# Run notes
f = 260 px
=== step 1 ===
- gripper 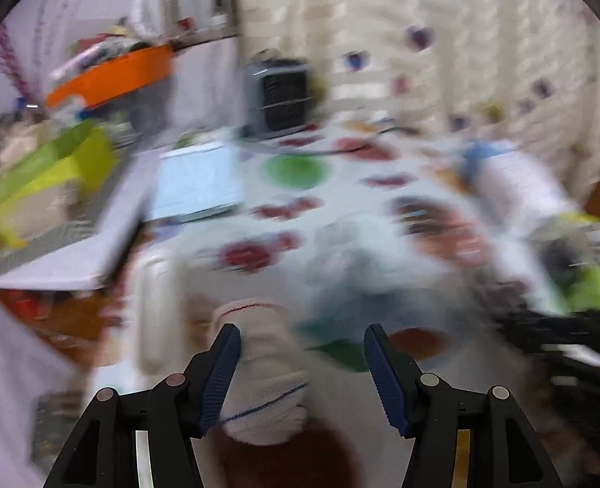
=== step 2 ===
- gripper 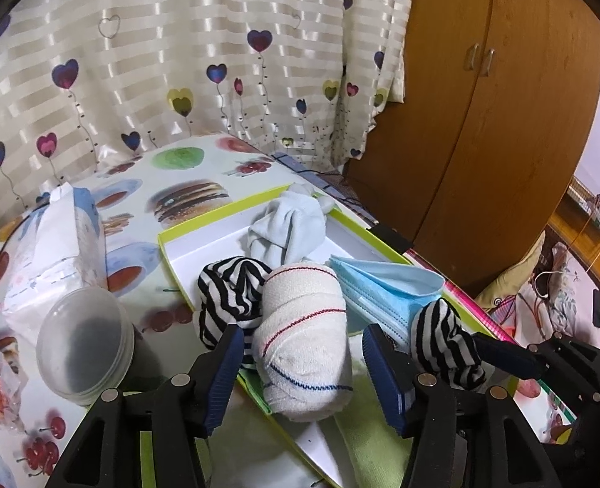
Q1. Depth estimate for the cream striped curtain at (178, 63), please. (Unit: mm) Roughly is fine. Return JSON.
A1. {"estimate_mm": 396}

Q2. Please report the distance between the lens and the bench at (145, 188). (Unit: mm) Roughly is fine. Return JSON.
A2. {"estimate_mm": 301}

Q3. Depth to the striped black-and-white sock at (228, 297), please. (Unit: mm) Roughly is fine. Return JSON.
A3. {"estimate_mm": 133}

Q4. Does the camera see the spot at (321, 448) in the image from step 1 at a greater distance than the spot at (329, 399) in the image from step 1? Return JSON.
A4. {"estimate": false}

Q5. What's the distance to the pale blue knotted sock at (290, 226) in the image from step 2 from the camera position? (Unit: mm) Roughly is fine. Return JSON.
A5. {"estimate_mm": 191}

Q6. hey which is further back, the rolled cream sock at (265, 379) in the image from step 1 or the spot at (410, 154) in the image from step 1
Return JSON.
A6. {"estimate": "spot at (410, 154) in the image from step 1"}

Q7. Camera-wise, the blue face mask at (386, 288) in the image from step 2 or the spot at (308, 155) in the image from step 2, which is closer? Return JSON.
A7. {"estimate": "blue face mask at (386, 288) in the image from step 2"}

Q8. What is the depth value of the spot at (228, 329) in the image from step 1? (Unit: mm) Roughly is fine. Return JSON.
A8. {"estimate_mm": 107}

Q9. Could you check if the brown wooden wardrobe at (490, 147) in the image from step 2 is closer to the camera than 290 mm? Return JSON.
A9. {"estimate": false}

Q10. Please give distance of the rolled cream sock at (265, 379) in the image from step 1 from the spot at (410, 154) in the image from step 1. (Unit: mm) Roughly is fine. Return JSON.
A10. {"estimate_mm": 375}

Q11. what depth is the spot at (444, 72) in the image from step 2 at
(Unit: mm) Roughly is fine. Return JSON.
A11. {"estimate_mm": 589}

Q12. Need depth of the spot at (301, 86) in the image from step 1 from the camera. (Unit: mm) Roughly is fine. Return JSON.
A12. {"estimate_mm": 349}

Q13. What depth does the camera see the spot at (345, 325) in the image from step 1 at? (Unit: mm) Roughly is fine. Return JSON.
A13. {"estimate_mm": 168}

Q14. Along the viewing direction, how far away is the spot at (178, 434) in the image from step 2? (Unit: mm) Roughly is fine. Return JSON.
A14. {"estimate_mm": 47}

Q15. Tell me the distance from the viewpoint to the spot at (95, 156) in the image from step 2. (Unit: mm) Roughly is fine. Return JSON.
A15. {"estimate_mm": 397}

